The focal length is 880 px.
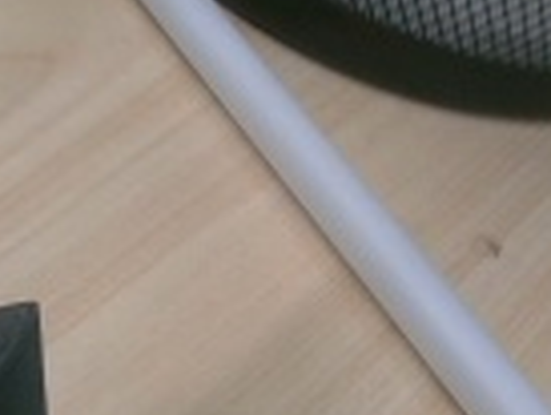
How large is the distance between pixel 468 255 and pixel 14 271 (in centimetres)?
8.8

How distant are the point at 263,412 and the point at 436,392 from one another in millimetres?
33

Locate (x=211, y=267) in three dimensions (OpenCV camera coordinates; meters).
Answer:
(-0.012, 0.011, 0.158)

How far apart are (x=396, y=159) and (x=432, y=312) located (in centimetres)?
4.1

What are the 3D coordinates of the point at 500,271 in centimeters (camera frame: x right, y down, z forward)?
(4.5, 1.3, 17.7)

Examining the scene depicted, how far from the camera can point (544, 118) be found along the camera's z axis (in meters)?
0.208

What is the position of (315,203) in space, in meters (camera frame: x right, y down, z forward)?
(0.008, 0.000, 0.171)

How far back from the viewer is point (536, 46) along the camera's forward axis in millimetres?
190

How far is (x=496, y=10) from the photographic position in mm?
182

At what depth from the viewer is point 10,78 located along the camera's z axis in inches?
6.77

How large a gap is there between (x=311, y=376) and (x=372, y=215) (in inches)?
1.36

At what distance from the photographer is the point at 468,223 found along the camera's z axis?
182 mm

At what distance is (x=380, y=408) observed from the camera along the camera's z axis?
150mm

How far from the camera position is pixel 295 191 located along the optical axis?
0.173 meters

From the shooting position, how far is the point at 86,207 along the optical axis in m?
0.159

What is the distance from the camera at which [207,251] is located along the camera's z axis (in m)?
0.160

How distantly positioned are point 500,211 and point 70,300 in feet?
0.303
